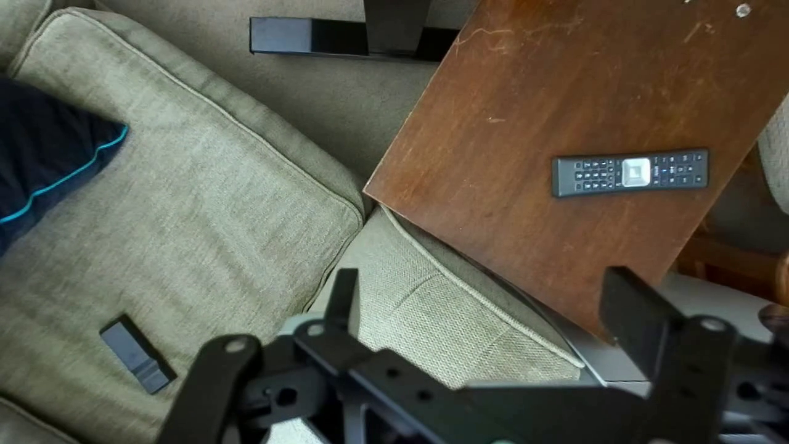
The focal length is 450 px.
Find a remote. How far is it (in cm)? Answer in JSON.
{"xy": [672, 170], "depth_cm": 55.8}
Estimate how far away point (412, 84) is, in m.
1.12
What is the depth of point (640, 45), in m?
0.56
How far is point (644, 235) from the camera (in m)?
0.58
